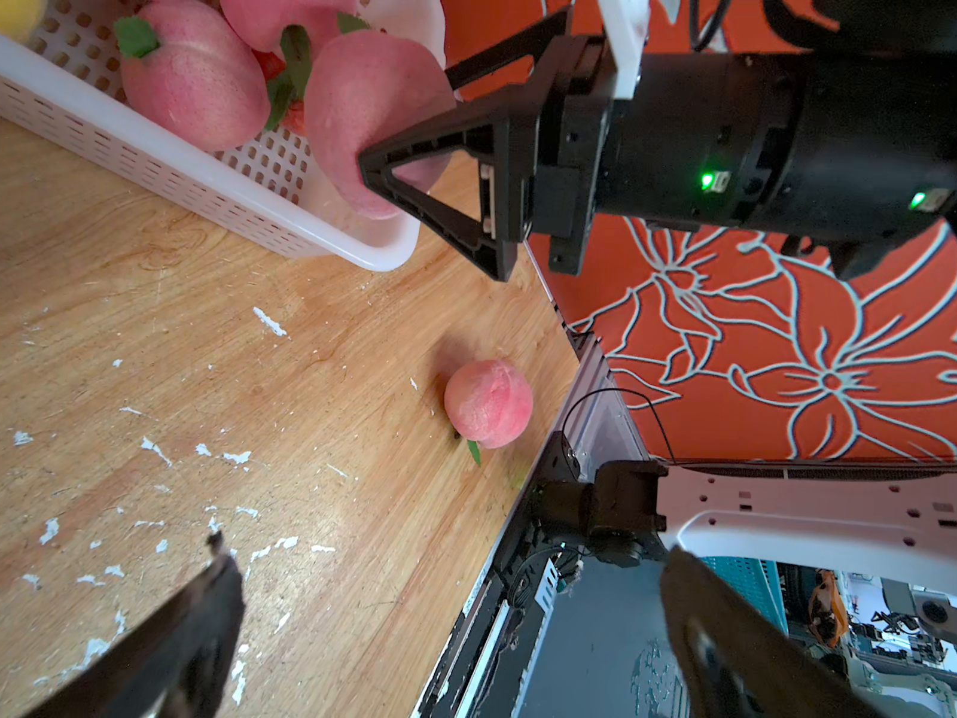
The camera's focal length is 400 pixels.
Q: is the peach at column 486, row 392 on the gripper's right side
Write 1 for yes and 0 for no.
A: 1
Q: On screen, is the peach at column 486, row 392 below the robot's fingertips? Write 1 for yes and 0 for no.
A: 0
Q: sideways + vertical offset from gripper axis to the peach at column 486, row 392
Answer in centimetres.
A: 4.3 centimetres to the right, 10.5 centimetres down
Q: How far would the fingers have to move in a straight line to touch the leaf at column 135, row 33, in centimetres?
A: 27.2 centimetres
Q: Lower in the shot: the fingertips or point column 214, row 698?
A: point column 214, row 698
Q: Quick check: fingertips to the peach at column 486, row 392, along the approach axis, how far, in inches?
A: 9.3 inches
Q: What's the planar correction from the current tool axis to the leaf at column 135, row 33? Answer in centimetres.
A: 15.3 centimetres to the left, 12.9 centimetres up
